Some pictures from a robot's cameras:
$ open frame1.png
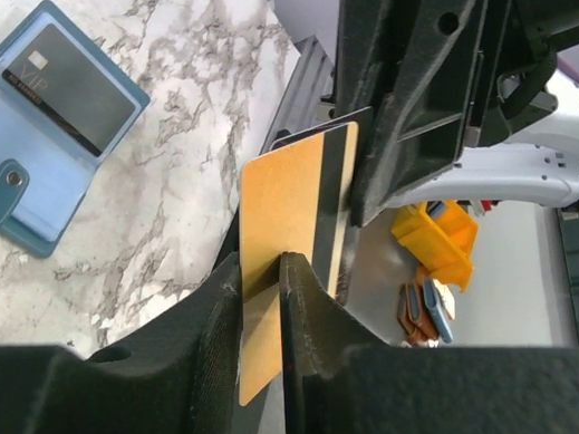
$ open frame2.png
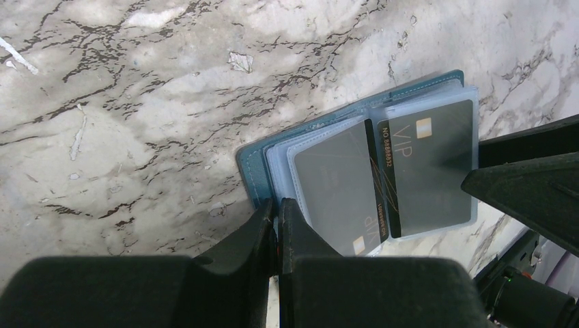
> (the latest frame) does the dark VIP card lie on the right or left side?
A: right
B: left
A
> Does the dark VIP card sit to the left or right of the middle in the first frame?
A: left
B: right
A
